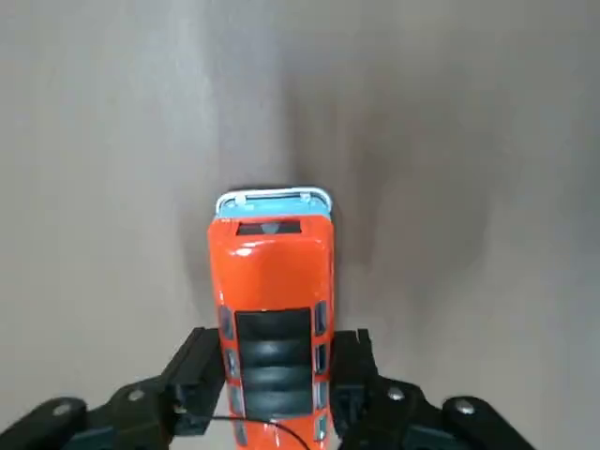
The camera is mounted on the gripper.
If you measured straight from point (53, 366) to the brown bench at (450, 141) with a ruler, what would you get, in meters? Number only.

0.239

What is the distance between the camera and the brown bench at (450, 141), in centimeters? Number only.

15.7

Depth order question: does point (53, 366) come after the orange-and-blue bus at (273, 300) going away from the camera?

yes

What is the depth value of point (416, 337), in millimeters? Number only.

194

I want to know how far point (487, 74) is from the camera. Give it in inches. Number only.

5.8

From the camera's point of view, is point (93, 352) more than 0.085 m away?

yes

